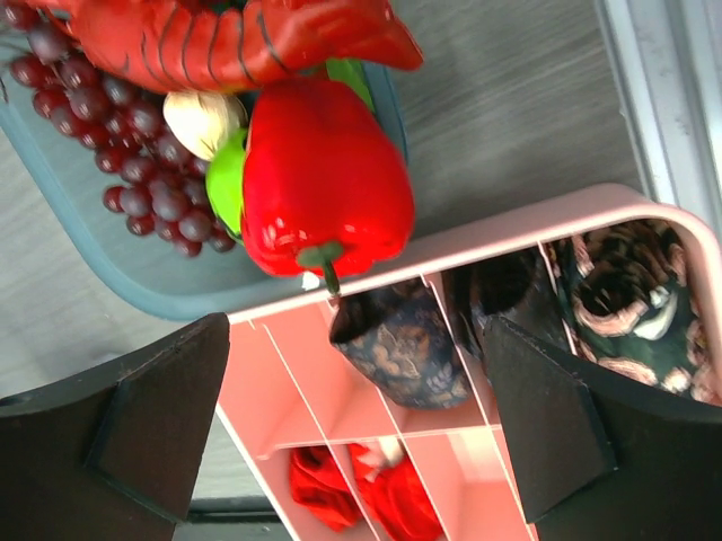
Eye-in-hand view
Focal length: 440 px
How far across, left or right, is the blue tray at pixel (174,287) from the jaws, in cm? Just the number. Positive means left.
13

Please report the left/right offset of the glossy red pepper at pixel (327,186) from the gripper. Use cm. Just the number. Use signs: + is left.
1

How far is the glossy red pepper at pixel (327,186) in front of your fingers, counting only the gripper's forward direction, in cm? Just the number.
5

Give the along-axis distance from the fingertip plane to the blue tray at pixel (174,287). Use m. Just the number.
0.11

